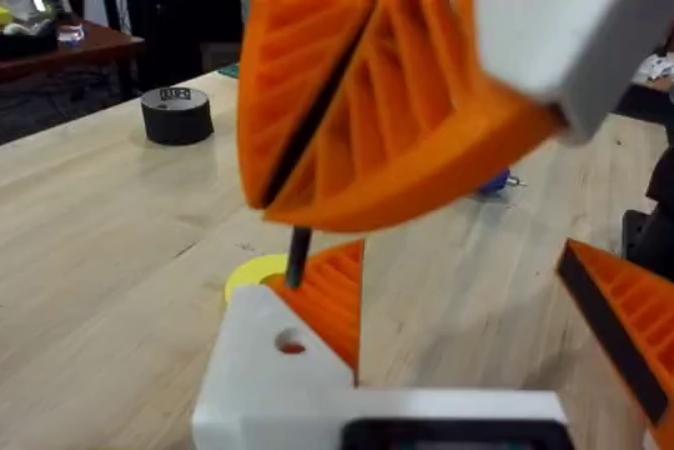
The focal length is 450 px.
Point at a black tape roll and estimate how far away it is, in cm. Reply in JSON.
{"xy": [177, 114], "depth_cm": 56.3}
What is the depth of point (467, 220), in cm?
51.2
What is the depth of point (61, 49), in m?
1.133
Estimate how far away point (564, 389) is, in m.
0.339
